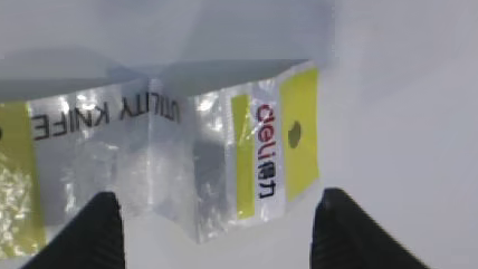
Identify whether the waste paper at [107, 163] is left or right of the gripper in the image.
Left.
What's the approach-axis offset to the waste paper at [107, 163] from the fingertips in cm?
2.2cm.
